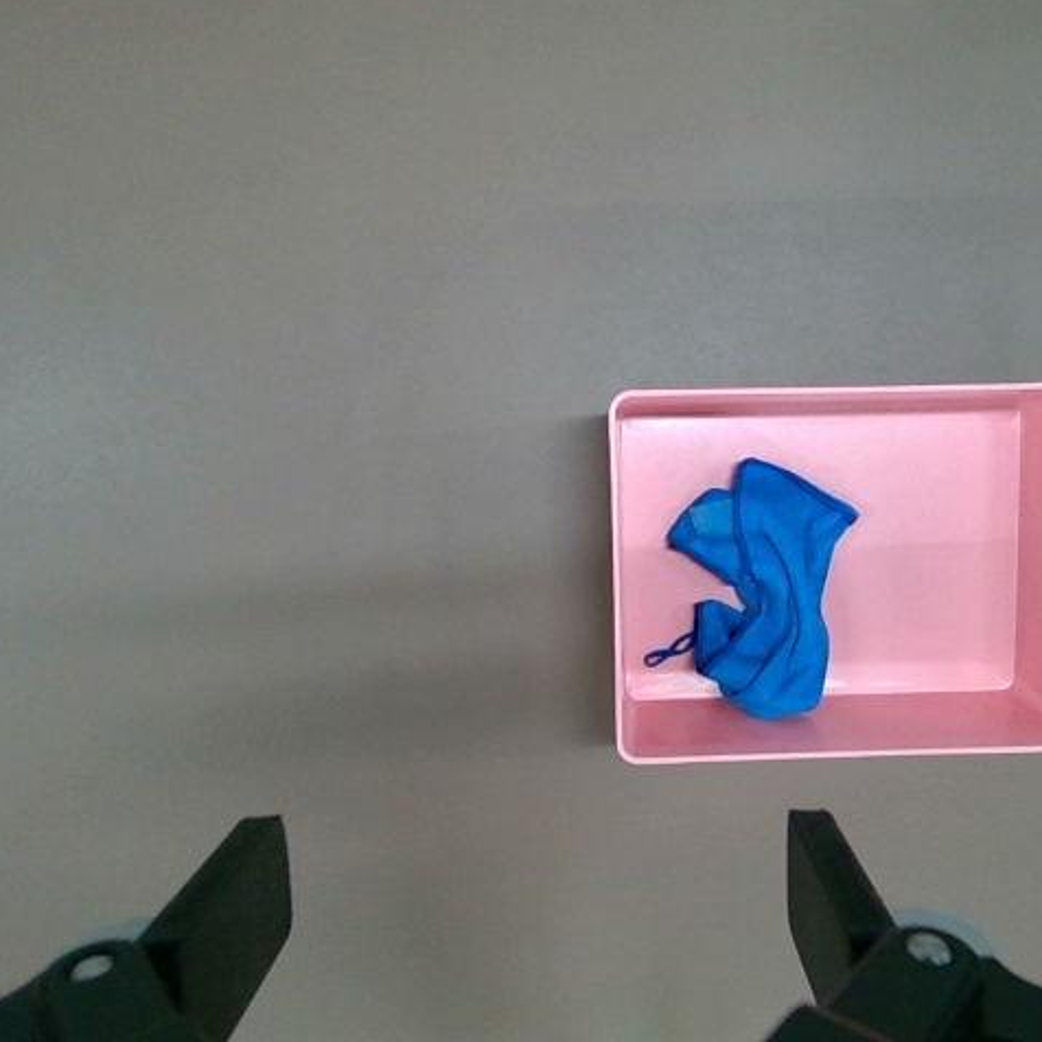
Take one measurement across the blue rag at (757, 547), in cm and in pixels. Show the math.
Physical size ≈ 17.3 cm
Opposite edges: (730, 699), (773, 465)
Size in pixels = √((773 − 730)² + (699 − 465)²) = 238 px
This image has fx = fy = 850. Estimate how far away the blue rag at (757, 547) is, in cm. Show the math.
Depth = focal length × physical size / size in pixels = 850 × 17.3 / 238 = 61.8 cm
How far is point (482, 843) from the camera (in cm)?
65.9
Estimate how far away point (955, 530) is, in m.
0.63
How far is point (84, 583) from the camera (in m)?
0.64
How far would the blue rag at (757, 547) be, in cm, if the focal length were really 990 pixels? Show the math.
Depth = focal length × physical size / size in pixels = 990 × 17.3 / 238 = 72.0 cm
